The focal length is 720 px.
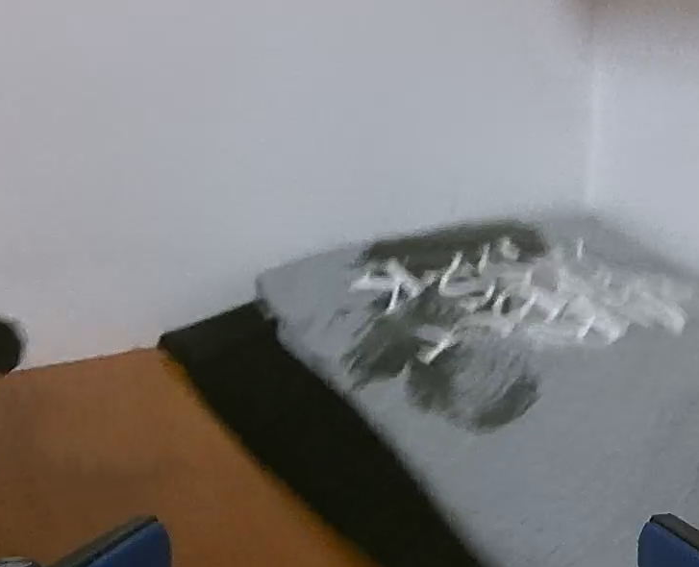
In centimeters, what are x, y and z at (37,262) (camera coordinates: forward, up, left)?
(43.5, 1.7, 20.0)

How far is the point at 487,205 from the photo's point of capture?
545mm

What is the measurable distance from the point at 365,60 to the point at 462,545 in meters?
0.366

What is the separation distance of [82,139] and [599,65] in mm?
395

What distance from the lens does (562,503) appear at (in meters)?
0.213

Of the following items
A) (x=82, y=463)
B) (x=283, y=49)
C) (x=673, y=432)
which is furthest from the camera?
(x=283, y=49)

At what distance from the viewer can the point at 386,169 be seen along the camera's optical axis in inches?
20.33

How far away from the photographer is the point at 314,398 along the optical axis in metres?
0.340

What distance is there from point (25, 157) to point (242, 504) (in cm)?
26.3

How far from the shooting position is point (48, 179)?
0.428m

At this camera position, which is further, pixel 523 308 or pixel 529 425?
pixel 523 308

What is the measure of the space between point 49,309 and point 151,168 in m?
0.113

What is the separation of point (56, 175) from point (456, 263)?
0.256m

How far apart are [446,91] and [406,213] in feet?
0.312

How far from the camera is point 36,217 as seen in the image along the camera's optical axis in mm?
429

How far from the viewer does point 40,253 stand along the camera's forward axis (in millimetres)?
435

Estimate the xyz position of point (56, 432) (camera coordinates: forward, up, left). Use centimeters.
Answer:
(37.0, -7.9, 16.3)

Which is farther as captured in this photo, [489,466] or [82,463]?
[82,463]

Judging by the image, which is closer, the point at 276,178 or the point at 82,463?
the point at 82,463

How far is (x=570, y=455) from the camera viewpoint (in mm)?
232

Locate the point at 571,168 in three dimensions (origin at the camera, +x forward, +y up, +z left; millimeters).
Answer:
(567, 96, -179)

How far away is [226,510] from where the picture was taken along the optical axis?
11.76 inches

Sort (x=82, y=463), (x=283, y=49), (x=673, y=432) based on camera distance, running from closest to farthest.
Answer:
(x=673, y=432), (x=82, y=463), (x=283, y=49)
